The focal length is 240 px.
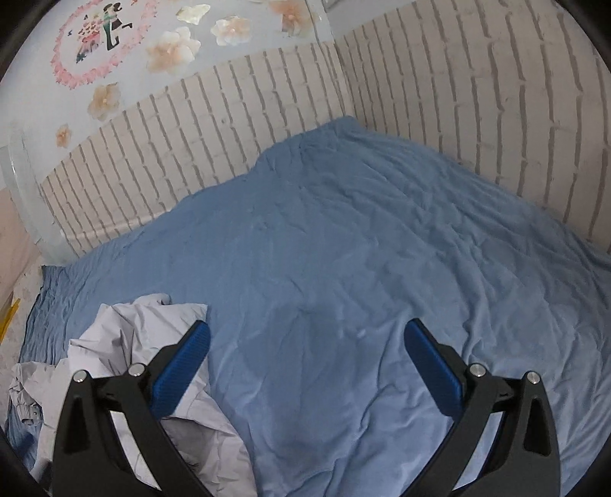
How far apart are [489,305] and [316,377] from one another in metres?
0.29

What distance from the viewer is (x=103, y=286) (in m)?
0.65

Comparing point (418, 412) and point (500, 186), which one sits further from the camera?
point (500, 186)

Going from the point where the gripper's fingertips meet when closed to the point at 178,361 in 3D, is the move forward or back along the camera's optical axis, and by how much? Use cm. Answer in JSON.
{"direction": "back", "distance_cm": 5.4}

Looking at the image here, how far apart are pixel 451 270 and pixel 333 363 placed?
25.6 cm

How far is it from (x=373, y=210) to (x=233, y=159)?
808 millimetres

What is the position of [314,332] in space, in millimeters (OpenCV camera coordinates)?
(14, 125, 355)

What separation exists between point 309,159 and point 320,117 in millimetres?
388

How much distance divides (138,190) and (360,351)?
124.4cm

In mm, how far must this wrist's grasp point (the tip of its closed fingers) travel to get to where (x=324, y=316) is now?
256

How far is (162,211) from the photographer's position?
3.535 feet

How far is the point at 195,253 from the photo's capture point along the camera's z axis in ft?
2.11

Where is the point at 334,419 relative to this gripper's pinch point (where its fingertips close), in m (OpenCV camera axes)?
(0.034, 0.169, 0.108)

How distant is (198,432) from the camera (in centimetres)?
20.7

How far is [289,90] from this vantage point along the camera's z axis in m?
0.97

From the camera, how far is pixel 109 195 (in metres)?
0.92

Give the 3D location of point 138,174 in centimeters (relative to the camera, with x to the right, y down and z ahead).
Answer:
(-84.7, -39.6, 93.4)

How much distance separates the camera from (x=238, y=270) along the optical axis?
530mm

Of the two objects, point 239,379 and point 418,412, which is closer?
point 418,412

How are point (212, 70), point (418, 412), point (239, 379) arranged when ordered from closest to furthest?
point (418, 412), point (239, 379), point (212, 70)

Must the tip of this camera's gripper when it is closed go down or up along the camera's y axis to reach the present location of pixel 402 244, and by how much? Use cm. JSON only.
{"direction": "up", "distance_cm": 5.3}

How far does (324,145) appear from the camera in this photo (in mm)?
902

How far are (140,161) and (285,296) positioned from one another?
1063mm

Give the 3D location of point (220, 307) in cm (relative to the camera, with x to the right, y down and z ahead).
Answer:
(-16.9, 11.0, 44.3)

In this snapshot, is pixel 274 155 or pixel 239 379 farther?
pixel 274 155

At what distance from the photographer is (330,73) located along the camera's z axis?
0.96 meters

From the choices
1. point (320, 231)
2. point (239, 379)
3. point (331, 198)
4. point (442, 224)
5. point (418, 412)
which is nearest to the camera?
point (418, 412)
